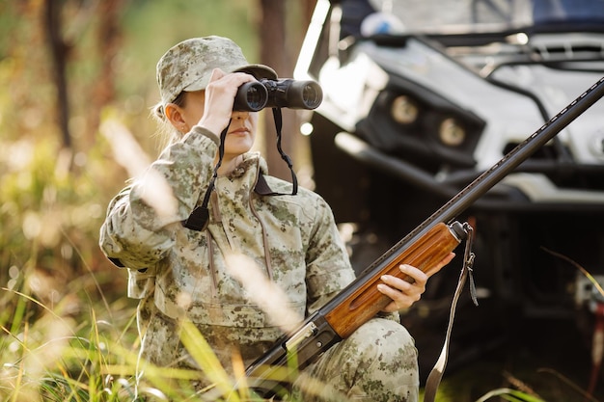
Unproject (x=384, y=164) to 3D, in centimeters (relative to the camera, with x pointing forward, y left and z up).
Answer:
(857, -43, 19)

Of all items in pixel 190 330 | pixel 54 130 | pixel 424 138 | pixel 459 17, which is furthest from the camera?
pixel 54 130

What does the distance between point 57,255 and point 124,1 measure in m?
20.1

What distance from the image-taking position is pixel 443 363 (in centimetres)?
537

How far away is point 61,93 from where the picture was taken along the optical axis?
1702 centimetres

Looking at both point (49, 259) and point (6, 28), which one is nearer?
point (49, 259)

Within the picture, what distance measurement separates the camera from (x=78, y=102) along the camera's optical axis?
32.9 metres

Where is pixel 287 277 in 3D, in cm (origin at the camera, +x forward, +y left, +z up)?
(557, 5, -26)

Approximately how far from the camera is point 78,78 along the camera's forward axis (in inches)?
1390

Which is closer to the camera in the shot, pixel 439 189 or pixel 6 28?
pixel 439 189

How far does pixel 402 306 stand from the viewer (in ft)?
17.8

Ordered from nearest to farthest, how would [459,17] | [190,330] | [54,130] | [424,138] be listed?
[190,330]
[424,138]
[459,17]
[54,130]

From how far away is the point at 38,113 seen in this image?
26.5 m

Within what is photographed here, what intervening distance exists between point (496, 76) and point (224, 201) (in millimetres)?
3708

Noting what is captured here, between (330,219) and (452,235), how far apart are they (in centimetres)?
72

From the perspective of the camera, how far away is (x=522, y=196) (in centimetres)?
802

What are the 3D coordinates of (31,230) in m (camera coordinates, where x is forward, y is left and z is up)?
(11.36, 1.86, -0.21)

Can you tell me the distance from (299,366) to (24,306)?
2.34 metres

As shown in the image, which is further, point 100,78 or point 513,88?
point 100,78

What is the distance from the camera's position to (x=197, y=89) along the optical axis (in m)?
5.54

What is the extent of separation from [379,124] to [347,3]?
7.94 ft

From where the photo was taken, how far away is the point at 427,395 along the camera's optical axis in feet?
17.8

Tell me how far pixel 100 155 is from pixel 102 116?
18.5 inches
